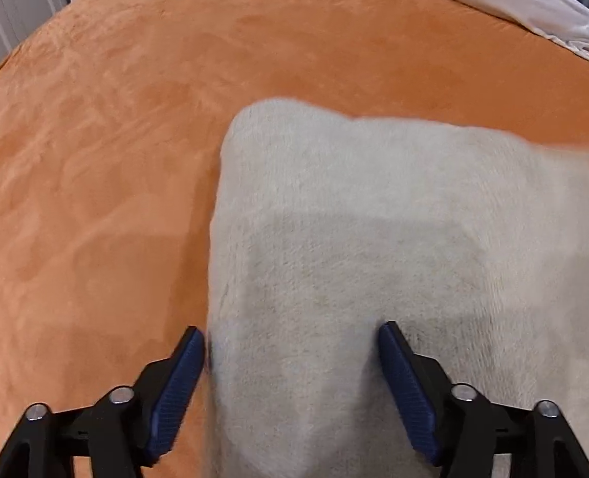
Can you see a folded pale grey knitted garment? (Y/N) Y
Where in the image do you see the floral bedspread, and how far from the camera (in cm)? not found
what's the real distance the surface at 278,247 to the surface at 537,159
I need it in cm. ~20.0 cm
